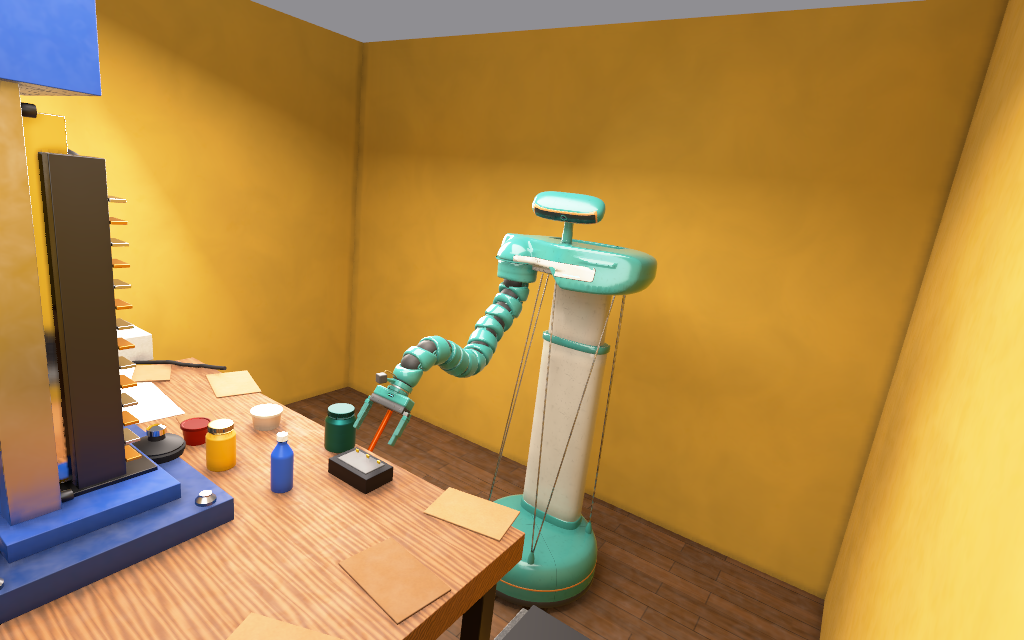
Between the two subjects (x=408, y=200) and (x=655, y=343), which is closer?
(x=655, y=343)

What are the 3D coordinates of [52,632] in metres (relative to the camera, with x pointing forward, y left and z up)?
(0.920, 0.807, -0.549)

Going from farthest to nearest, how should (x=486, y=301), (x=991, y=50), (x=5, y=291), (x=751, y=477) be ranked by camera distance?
1. (x=486, y=301)
2. (x=751, y=477)
3. (x=991, y=50)
4. (x=5, y=291)

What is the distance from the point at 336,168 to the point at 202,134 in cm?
85.3

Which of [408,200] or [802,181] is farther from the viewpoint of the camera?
[408,200]

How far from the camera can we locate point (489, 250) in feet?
10.08

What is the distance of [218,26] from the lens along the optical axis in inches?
106.27

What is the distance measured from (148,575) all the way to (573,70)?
2.59 meters

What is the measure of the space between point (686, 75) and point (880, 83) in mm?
737

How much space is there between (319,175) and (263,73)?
647 mm

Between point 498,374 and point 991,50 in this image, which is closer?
point 991,50

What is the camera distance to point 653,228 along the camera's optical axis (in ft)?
8.24

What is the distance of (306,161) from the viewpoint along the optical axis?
3278mm

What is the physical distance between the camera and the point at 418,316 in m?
3.47

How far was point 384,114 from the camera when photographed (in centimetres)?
339.5

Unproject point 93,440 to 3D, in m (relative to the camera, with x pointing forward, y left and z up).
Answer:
(1.136, 0.907, -0.261)

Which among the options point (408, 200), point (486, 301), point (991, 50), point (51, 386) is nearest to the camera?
point (51, 386)

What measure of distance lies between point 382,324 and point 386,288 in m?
0.26

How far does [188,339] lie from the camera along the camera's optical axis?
9.625 ft

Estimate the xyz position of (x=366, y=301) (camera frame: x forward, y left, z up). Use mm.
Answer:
(3739, 1038, 132)

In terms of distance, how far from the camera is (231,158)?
290.2 centimetres

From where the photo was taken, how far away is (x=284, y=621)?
1.00 m

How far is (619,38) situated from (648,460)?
207.3cm
